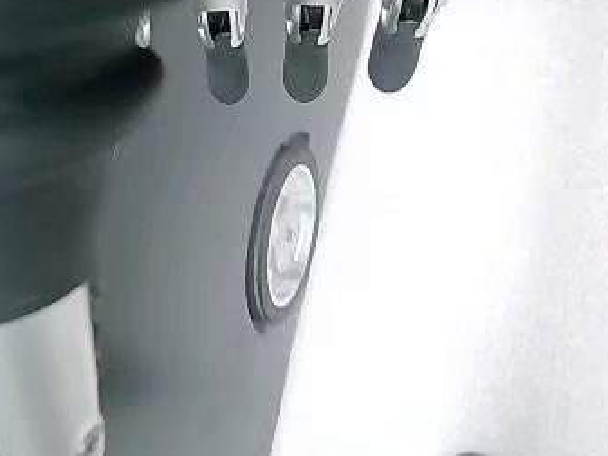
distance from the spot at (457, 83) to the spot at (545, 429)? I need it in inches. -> ~14 in
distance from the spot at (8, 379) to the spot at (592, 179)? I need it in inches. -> ~24 in
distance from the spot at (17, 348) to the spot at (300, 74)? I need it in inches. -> ~6 in
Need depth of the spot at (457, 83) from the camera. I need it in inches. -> About 25 in from the camera.
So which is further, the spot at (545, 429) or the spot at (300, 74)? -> I think the spot at (545, 429).
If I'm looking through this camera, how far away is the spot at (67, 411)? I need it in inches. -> Looks like 3 in.
